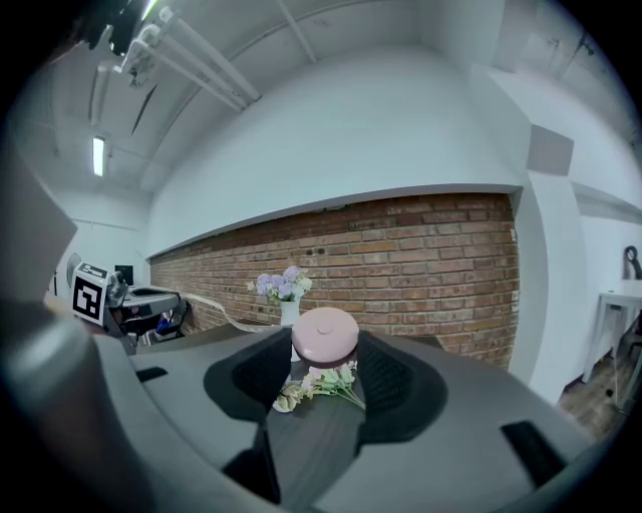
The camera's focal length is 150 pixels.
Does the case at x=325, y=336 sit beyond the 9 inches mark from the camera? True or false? false
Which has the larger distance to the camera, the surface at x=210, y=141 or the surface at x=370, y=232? the surface at x=210, y=141
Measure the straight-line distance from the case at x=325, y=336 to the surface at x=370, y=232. 27.1 inches
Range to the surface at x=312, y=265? 32.5 inches
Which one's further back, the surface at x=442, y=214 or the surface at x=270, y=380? the surface at x=442, y=214
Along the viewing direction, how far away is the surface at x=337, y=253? 30.6 inches
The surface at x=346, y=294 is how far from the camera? 29.4 inches
